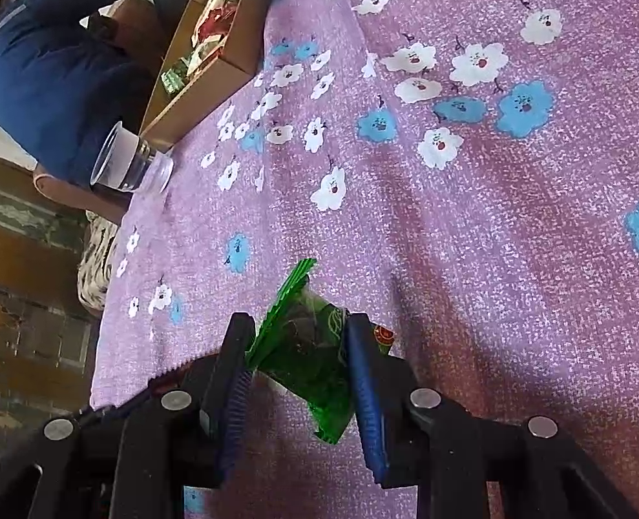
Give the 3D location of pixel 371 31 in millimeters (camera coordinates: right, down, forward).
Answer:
(31, -128, 198)

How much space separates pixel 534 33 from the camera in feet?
0.416

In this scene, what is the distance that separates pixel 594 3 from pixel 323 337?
0.168 meters

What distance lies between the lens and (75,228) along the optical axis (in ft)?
9.368

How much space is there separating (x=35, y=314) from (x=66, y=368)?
484mm

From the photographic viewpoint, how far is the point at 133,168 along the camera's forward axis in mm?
373

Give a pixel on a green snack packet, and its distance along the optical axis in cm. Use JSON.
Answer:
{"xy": [309, 359], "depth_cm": 12.4}

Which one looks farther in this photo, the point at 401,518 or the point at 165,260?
the point at 165,260

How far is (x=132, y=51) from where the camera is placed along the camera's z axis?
1.251m

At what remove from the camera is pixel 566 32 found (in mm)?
116

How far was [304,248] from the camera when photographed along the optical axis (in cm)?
19.5

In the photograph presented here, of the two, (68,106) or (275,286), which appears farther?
(68,106)

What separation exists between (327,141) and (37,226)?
10.846 ft

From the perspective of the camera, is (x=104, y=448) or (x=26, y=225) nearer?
(x=104, y=448)

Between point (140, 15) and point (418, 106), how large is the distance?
168.0 cm

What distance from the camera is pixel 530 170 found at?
12.1 cm

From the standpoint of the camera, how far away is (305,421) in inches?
6.45

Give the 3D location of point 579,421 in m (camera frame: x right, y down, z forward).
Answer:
(0.073, 0.047, 0.088)
